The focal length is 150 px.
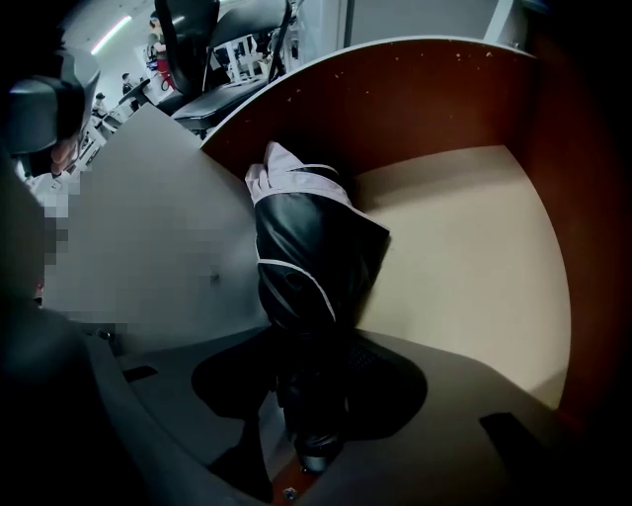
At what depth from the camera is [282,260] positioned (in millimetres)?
83

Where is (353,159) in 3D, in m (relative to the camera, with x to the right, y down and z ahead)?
(0.033, -0.080, 0.113)

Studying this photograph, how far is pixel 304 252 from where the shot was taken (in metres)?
0.081

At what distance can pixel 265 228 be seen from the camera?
0.292 feet

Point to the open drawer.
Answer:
(464, 248)

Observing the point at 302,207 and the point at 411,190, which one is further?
the point at 411,190

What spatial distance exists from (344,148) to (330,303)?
116mm

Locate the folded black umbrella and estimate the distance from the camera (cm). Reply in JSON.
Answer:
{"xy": [311, 258], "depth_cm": 8.1}

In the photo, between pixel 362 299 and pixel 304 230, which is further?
pixel 362 299

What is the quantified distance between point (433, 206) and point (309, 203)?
0.324 ft

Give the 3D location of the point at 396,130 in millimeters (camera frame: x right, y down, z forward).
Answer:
(61, -90, 83)

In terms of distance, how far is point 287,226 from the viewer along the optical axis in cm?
8.3

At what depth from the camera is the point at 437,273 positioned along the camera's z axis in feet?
0.286

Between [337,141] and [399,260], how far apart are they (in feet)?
0.332

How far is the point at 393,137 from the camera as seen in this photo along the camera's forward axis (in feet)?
0.293

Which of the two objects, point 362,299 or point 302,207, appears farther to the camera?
point 362,299

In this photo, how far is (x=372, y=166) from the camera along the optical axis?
119mm

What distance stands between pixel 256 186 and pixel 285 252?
0.055 meters

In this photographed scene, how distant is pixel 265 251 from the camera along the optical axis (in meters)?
0.090
